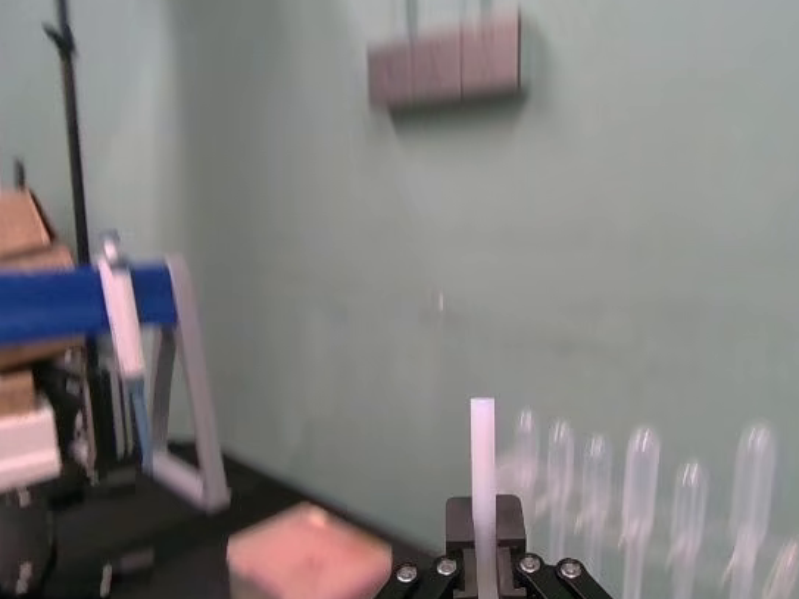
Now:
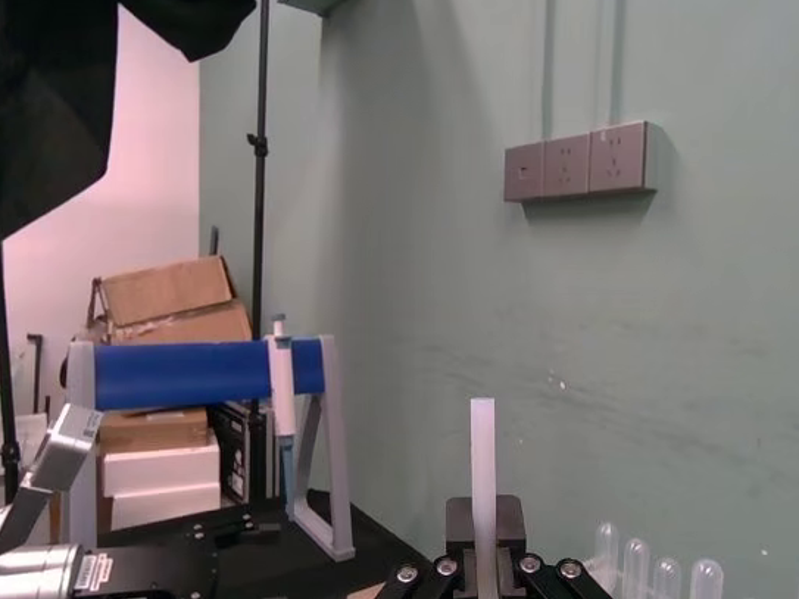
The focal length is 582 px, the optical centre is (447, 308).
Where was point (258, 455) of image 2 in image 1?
[103, 414]
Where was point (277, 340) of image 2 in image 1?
[111, 265]
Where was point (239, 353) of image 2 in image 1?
[61, 284]
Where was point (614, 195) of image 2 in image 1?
[487, 96]
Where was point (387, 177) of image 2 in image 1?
[231, 88]
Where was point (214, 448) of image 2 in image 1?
[46, 414]
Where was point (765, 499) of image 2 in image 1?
[643, 392]
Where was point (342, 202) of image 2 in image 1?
[178, 120]
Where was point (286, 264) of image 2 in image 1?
[116, 196]
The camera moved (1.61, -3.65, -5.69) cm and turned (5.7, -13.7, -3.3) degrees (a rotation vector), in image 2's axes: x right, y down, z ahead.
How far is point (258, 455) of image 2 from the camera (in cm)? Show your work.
Match in image 1: (103, 414)
Lens distortion: small
Corrected for the turn = (103, 414) rotated by (-5.7, 13.7, 3.3) degrees = (259, 446)
Shift in y = 446 − 455 = -9 px, too small to triangulate
Depth by eye ≈ 157.4 cm
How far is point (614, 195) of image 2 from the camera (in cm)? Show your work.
Match in image 1: (487, 96)
Lens distortion: small
Corrected for the turn = (487, 96) rotated by (-5.7, 13.7, 3.3) degrees = (639, 158)
Shift in y = 158 − 195 = -37 px
Pixels from centre = 158 − 308 = -150 px
Depth = (focal length × move down − pixels from centre × move ahead) ÷ shift = (582 × (-3.65) − (-150) × (-5.69)) ÷ (-37) = (-2124.3 − 853.5) ÷ (-37) = -2977.8 ÷ (-37) = 80.5 cm
